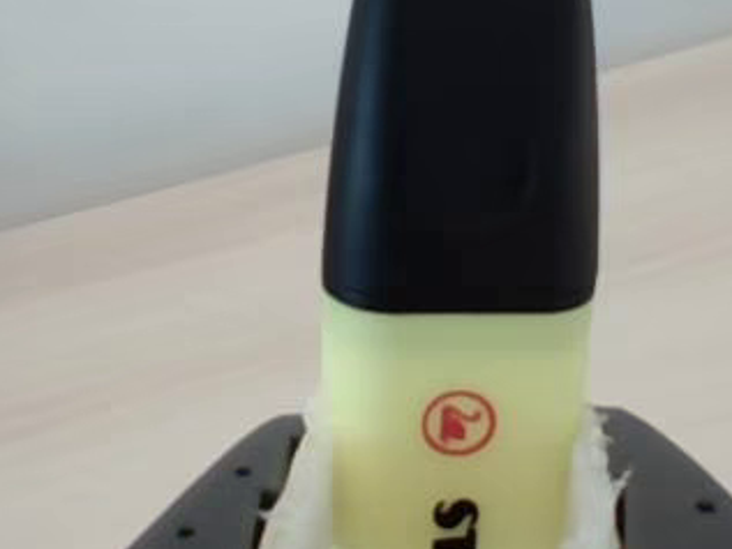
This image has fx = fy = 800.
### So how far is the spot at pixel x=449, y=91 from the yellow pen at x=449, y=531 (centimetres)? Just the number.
5.8

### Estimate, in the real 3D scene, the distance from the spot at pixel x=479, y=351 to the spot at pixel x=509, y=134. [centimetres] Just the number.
2.7

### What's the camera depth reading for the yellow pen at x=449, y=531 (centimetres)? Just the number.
10.8

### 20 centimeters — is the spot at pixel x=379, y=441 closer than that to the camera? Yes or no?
Yes

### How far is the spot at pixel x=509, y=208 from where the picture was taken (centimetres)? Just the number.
10.0

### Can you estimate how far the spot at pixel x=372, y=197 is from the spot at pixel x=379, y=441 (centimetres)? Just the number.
3.2

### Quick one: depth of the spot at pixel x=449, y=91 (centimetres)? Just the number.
9.8

